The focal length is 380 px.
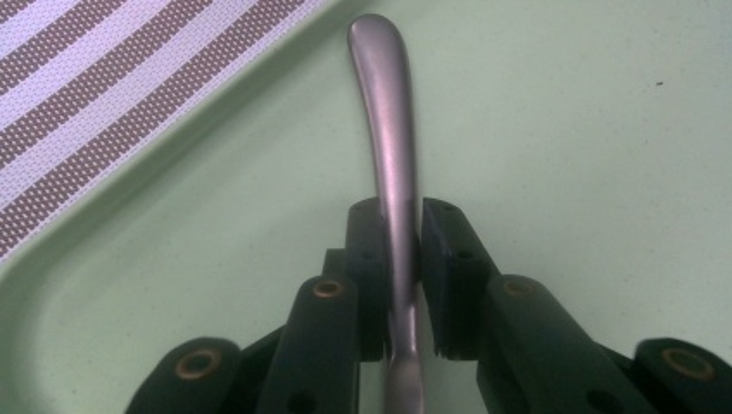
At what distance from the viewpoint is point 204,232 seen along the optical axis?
11.5 cm

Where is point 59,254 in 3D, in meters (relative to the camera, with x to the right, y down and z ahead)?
(-0.089, 0.014, 0.108)

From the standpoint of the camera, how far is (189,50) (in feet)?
0.424

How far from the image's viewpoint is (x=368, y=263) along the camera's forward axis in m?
0.076

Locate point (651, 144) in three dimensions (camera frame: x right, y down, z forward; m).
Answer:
(0.096, -0.021, 0.125)

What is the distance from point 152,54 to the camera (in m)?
0.129

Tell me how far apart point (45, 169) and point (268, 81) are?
7.8cm

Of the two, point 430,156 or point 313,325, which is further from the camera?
point 430,156

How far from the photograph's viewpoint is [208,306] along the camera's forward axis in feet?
0.365

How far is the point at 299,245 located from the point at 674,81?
0.459 ft

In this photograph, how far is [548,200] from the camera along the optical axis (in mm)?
120

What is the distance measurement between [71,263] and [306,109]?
0.275 feet

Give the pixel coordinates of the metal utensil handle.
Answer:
(385, 130)

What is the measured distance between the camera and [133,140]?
0.404ft

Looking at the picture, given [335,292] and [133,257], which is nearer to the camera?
[335,292]

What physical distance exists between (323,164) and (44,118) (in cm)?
9.5

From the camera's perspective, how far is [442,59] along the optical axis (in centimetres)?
12.8
